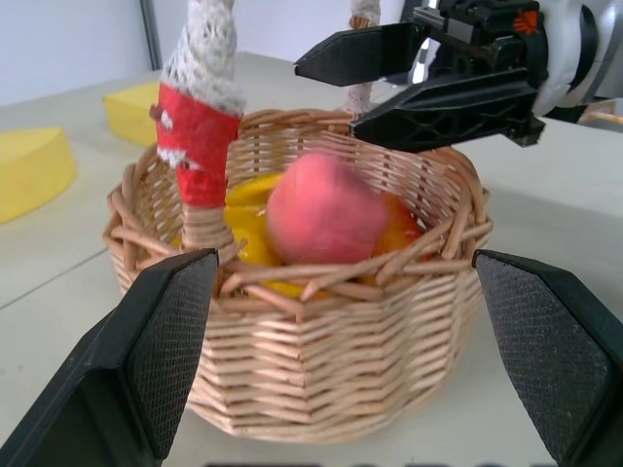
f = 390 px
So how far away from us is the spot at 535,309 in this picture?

approximately 77mm

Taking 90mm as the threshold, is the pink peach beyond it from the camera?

yes

